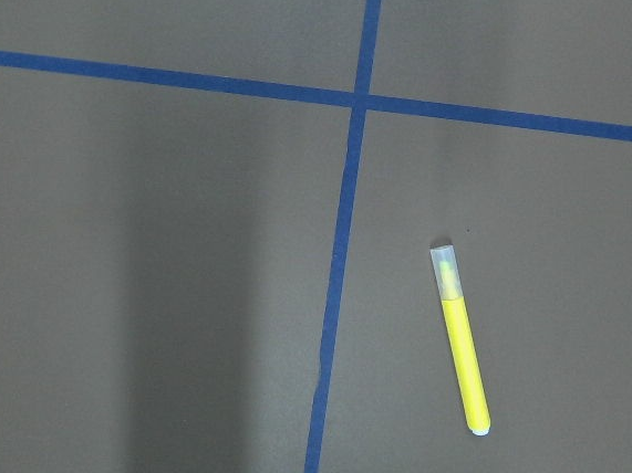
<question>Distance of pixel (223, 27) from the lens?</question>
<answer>about 33.3 cm</answer>
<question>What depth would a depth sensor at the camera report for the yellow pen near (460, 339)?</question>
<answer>about 33.7 cm</answer>
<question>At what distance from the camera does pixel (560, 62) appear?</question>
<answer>about 33.1 cm</answer>
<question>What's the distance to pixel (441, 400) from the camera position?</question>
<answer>about 34.7 cm</answer>
